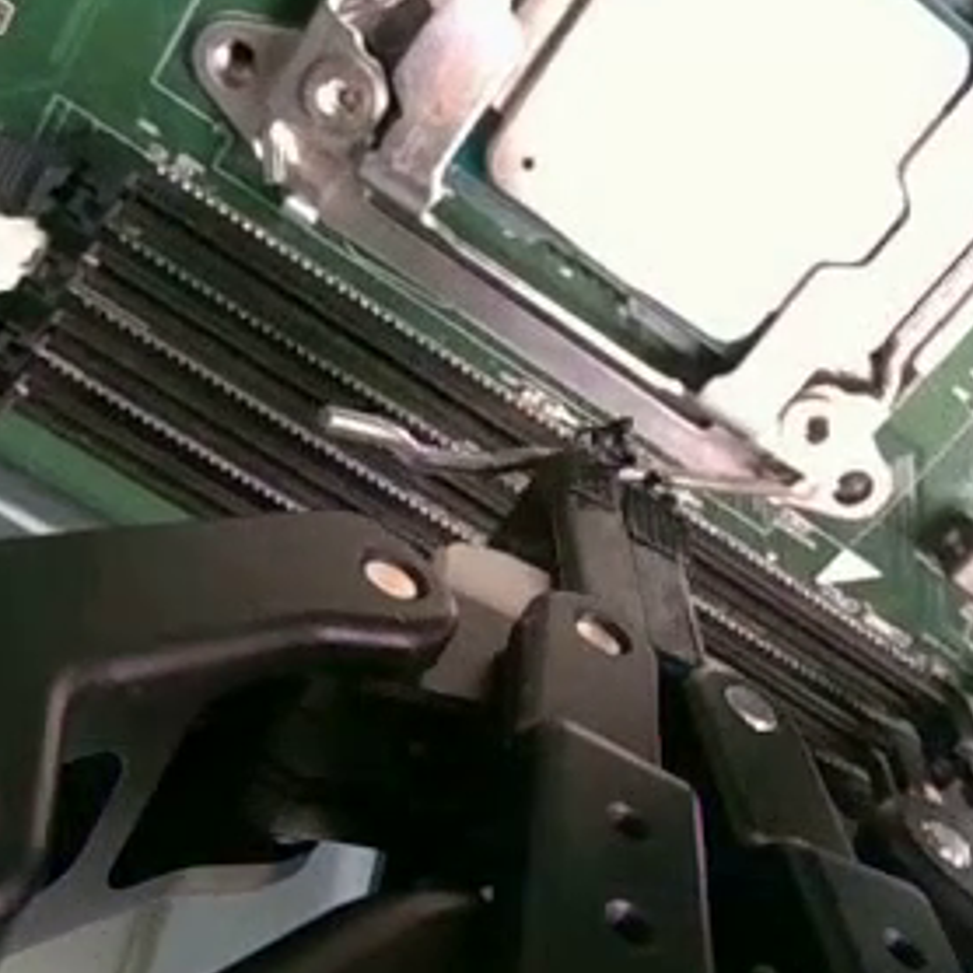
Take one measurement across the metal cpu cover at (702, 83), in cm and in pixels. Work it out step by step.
Real size ≈ 4.2 cm
Edge pixels: (588, 4), (895, 218)
Apparent size = √((895 − 588)² + (218 − 4)²) = 374 px
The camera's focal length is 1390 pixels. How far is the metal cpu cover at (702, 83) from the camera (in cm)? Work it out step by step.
Distance from the camera = focal length × real size / apparent size = 1390 × 4.2 / 374 = 15.6 cm
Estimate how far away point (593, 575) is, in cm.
13.5
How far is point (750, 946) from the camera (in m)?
0.10
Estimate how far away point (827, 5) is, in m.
0.15
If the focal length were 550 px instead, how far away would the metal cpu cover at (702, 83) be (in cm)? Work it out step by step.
Distance from the camera = focal length × real size / apparent size = 550 × 4.2 / 374 = 6.2 cm
